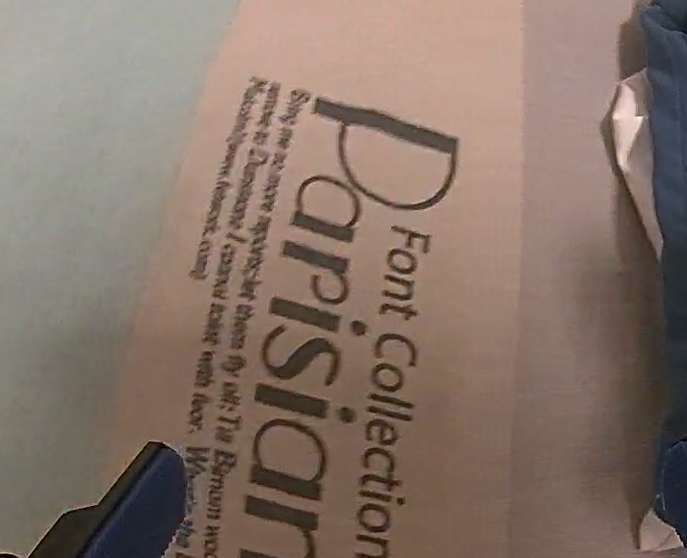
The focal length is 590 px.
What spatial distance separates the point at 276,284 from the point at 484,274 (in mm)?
84

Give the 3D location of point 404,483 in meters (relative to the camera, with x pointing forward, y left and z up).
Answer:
(0.200, -0.020, -0.072)

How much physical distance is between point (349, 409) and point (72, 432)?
102 mm

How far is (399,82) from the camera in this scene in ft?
0.85

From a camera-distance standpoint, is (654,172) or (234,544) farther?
(654,172)

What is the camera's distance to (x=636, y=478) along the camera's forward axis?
0.21m

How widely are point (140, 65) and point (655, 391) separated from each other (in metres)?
0.27

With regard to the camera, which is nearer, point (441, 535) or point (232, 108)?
point (441, 535)

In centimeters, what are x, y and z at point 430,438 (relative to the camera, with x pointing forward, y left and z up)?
(20.7, -3.1, -5.8)

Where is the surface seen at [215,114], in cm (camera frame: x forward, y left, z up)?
(23.9, 5.5, 6.9)

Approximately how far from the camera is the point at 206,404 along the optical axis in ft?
0.66

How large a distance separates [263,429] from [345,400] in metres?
0.03

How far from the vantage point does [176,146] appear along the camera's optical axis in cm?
23.2

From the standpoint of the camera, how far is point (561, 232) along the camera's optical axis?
0.802 ft

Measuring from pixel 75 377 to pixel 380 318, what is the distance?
0.12 metres

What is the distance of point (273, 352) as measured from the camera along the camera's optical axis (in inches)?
8.29

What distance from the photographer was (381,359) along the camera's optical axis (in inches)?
8.48

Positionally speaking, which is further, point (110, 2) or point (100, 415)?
point (110, 2)

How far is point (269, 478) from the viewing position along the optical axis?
7.66 inches

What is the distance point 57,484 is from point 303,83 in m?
0.19

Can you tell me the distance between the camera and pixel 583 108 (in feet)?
0.89
